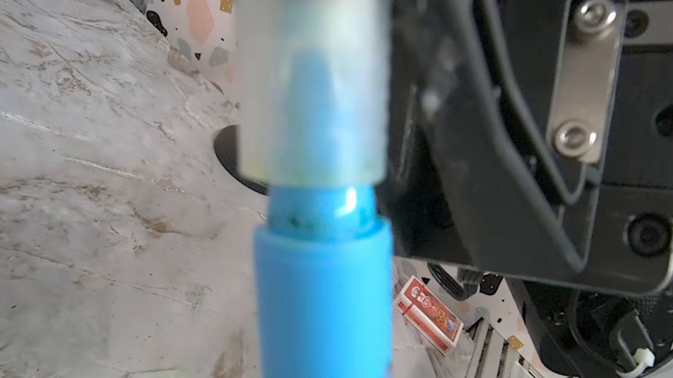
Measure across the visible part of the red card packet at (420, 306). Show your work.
Real size: about 9.0 cm
Edge pixels: (402, 288), (455, 342)
Apparent size = sqrt((455 - 402)^2 + (342 - 288)^2) = 76 px
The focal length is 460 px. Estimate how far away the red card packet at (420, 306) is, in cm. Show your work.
Depth = focal length * real size / apparent size = 460 * 9.0 / 76 = 54.5 cm
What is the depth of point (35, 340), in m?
0.29
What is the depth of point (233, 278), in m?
0.43
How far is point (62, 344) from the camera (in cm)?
30.1
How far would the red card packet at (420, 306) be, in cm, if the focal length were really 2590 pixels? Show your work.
Depth = focal length * real size / apparent size = 2590 * 9.0 / 76 = 306.7 cm
